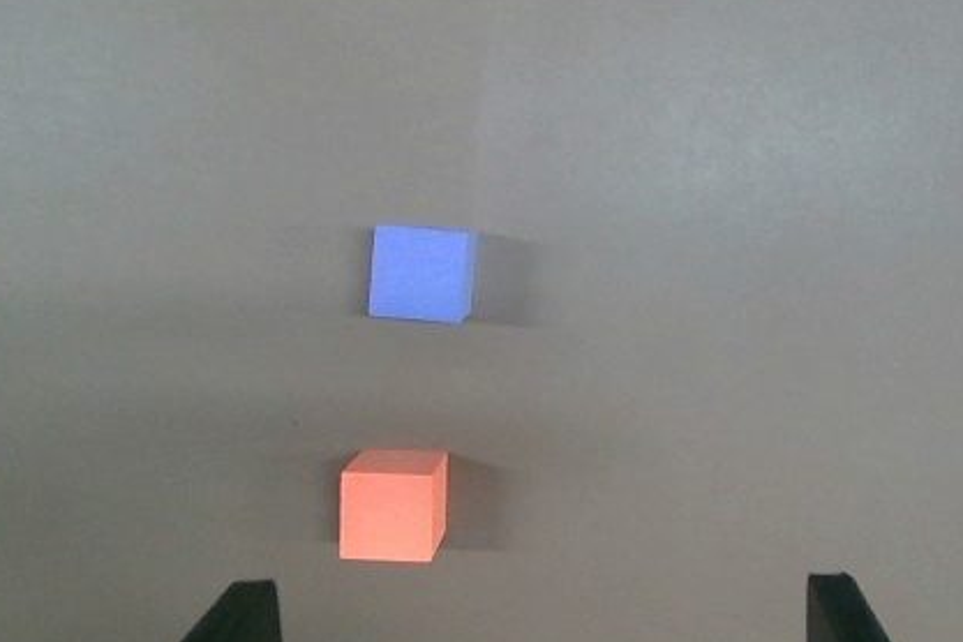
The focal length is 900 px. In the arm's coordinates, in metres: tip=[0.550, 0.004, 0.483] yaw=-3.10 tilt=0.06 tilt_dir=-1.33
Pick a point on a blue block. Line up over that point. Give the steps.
Blue block: pixel (421, 264)
Where the gripper would land: (591, 311)
Error right in the image ≈ -0.108 m
Error up in the image ≈ 0.040 m
Image right, in the arm's axes = (cos(yaw), sin(yaw)) = (cos(-3.10), sin(-3.10)) = (-0.999, -0.042)
Image up, in the arm's axes = (-sin(yaw), cos(yaw)) = (0.042, -0.999)
Move = error right · image right + error up · image up = -0.108 · (-0.999, -0.042) + 0.040 · (0.042, -0.999) = (0.110, -0.035) m
Target = tip + move = (0.550, 0.004) + (0.110, -0.035) = (0.660, -0.031) m
Distance to move = √(0.110² + (-0.035)²) = 0.115 m
Lined up already (within 0.02 m)? 0.115 ≥ 0.02, so no
